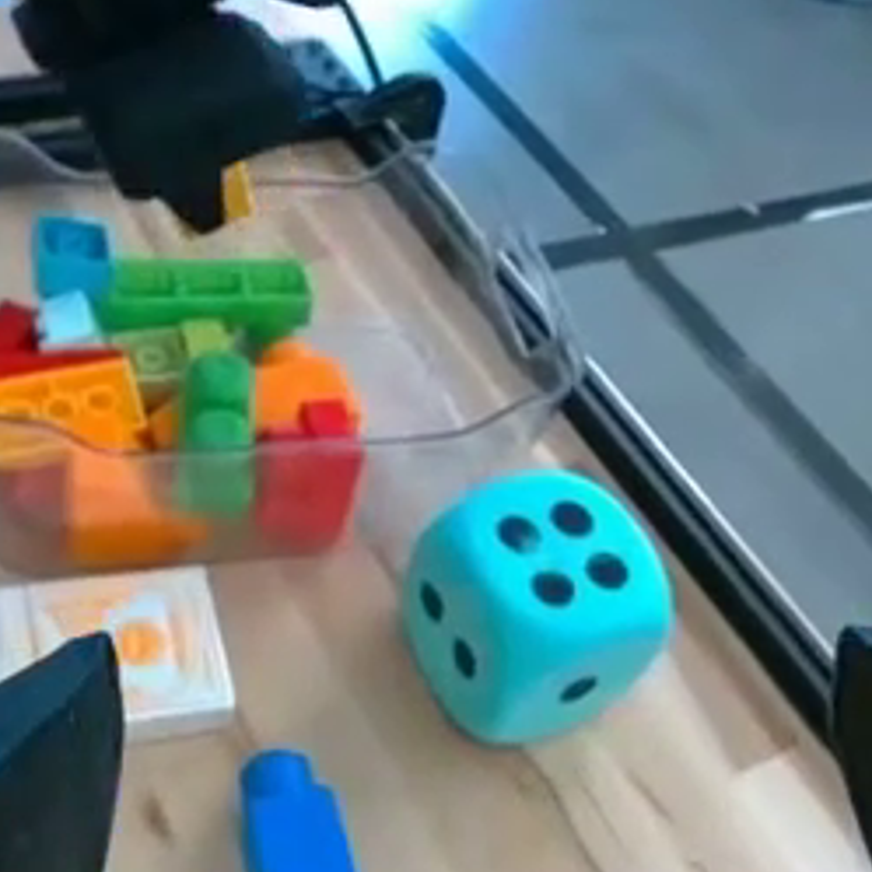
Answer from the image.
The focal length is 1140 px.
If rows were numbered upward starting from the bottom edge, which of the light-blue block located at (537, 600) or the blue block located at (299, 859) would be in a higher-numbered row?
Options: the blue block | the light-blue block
the light-blue block
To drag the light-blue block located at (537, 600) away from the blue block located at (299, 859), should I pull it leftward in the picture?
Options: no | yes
no
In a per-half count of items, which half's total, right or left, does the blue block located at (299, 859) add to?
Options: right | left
left
